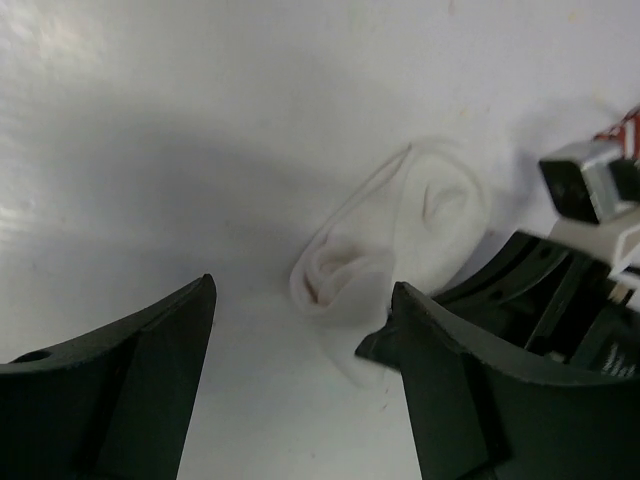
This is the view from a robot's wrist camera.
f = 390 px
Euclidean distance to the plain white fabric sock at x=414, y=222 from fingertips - 115 millimetres.
